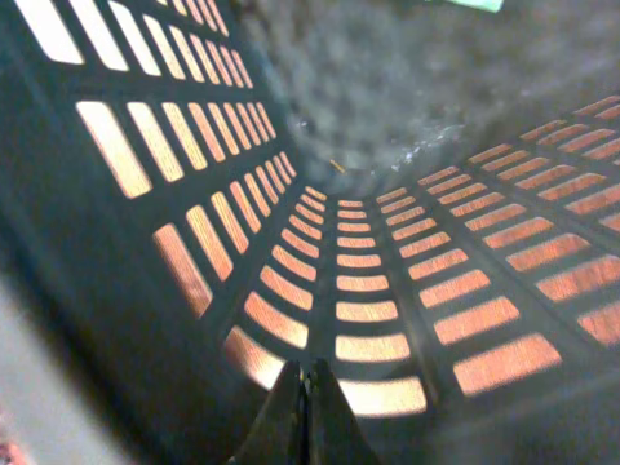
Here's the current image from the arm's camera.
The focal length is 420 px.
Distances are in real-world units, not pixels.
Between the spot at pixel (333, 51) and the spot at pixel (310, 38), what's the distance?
1.9 cm
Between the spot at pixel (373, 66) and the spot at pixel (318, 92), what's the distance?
4.3 cm
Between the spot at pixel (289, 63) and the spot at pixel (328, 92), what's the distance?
3.4 cm
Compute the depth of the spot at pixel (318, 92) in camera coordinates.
30.7 cm
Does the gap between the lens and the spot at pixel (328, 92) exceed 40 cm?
no
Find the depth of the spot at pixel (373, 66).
29.8 cm
